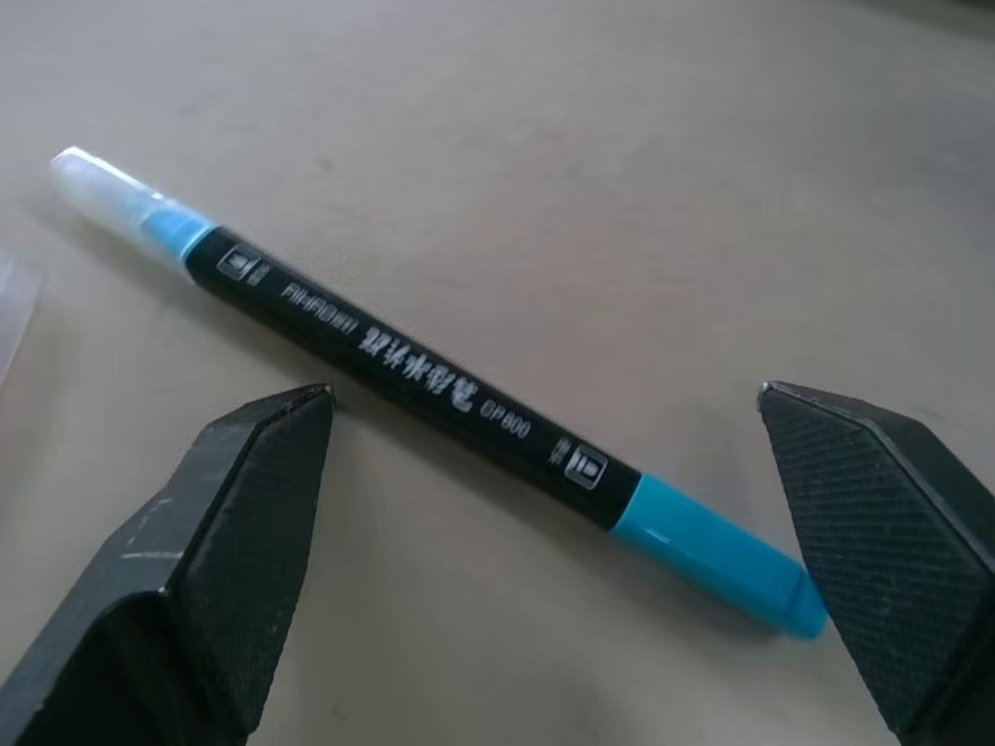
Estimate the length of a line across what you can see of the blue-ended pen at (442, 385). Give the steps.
Actual span ≈ 1.0 cm
Edges: (423, 419), (455, 364)
Span in pixels = √((455 − 423)² + (419 − 364)²) = 64 px
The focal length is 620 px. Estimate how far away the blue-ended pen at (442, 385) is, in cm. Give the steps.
Distance = focal length × actual span / span in pixels = 620 × 1.0 / 64 = 9.7 cm
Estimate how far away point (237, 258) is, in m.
0.104
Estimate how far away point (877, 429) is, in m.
0.072
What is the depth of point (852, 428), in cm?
7.5
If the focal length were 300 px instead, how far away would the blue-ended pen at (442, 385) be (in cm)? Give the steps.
Distance = focal length × actual span / span in pixels = 300 × 1.0 / 64 = 4.7 cm
